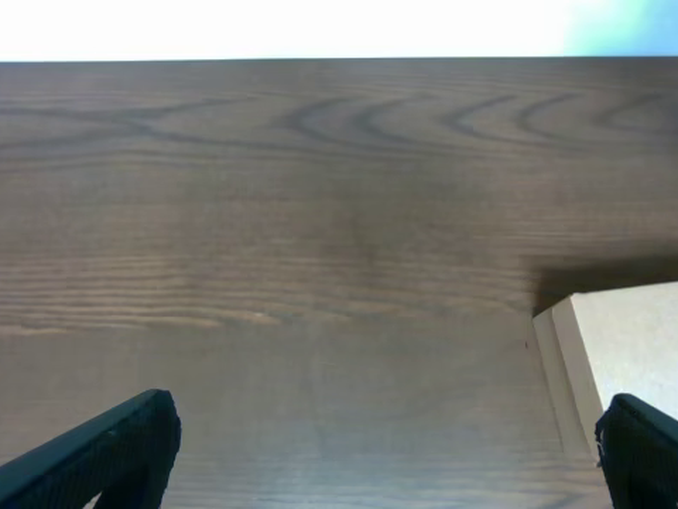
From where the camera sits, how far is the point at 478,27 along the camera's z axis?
0.564 m

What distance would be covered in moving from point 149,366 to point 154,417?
42.2cm

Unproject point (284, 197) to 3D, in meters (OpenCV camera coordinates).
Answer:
(-0.062, -0.066, 0.543)

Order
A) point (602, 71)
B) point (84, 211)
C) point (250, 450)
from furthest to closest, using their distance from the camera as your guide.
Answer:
point (602, 71)
point (84, 211)
point (250, 450)

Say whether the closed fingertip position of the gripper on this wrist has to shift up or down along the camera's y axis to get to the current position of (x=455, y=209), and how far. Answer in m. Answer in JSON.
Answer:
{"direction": "up", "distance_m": 0.086}

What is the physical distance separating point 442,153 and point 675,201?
29.1cm

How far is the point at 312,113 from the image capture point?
584 millimetres

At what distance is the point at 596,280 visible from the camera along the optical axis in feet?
1.601

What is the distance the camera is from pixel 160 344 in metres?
0.491

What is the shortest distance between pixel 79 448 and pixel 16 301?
0.530 metres

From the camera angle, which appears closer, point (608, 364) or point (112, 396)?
point (608, 364)

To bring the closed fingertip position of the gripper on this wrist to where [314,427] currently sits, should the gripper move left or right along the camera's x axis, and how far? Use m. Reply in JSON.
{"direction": "left", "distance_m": 0.032}

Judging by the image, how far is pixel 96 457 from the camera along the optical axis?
0.079m

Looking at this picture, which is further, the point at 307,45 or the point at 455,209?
the point at 307,45

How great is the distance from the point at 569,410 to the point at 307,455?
9.96 inches

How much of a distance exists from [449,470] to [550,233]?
28.1 centimetres

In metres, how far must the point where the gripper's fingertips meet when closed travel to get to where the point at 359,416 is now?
0.380

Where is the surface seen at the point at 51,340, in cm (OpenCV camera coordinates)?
(-29.2, 8.8, 49.8)

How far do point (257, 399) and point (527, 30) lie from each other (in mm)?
548

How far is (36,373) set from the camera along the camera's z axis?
48.7cm

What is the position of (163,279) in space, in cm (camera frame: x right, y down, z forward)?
(-18.8, 2.7, 51.5)

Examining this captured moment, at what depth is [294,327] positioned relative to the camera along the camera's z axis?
488 millimetres

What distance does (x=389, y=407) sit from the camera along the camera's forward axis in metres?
0.454

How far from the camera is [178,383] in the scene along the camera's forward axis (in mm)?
475

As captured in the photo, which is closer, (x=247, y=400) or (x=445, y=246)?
(x=247, y=400)

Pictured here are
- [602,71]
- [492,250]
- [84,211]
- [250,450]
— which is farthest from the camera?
[602,71]

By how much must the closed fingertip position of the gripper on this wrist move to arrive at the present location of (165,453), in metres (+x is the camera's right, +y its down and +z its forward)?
(-0.046, 0.009, 0.009)
